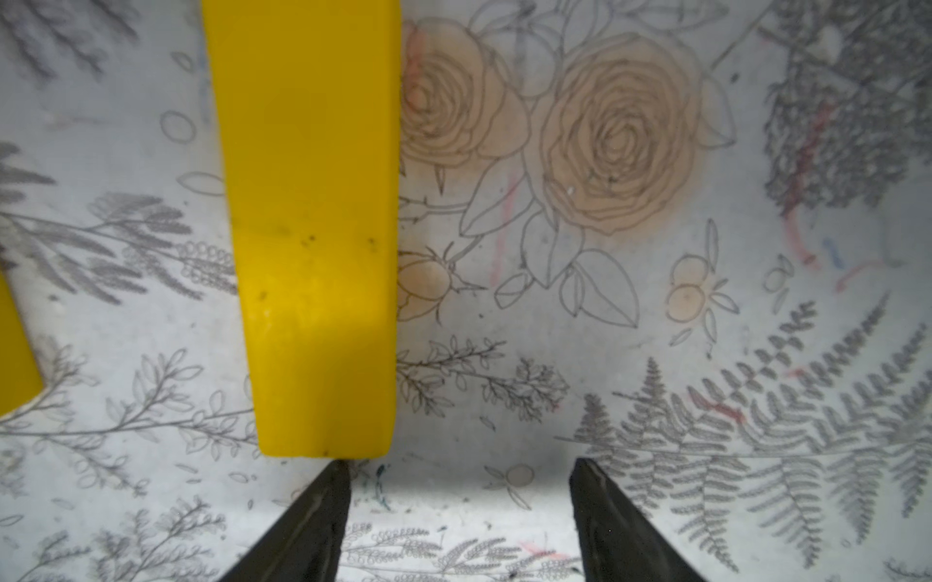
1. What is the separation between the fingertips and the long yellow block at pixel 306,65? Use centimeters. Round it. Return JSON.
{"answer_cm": 10}
